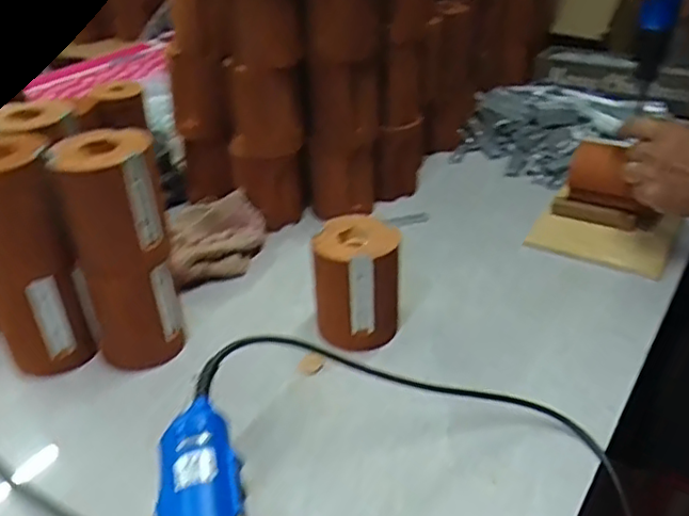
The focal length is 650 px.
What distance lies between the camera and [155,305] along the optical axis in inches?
22.04

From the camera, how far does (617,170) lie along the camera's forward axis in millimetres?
725

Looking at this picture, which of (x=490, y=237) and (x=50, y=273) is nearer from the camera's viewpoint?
(x=50, y=273)

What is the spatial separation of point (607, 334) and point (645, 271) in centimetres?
11.1

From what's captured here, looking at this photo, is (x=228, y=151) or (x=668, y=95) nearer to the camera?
(x=228, y=151)

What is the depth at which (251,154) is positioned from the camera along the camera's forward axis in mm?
730

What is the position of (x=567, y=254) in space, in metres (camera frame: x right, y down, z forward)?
(0.242, -0.004, 0.702)

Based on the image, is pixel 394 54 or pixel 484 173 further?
pixel 484 173

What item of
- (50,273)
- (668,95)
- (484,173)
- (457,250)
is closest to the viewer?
(50,273)

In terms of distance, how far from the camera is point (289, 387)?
1.801 feet

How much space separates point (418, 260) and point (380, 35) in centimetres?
24.2

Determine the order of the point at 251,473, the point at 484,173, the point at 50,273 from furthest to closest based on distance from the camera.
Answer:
the point at 484,173
the point at 50,273
the point at 251,473

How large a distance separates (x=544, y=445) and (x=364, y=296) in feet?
0.607

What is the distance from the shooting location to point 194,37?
2.271 ft

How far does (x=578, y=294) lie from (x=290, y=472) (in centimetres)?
35.1

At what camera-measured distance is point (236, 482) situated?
1.250 feet

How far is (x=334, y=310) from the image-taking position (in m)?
0.574

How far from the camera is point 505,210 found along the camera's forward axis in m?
0.776

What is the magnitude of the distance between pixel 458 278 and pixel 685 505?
44.1 cm

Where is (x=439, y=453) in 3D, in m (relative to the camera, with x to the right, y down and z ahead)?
(0.073, 0.149, 0.494)

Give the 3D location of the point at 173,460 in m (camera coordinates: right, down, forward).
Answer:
(-0.102, 0.121, 0.388)

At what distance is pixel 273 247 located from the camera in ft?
2.471

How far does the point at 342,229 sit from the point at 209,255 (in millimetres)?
169
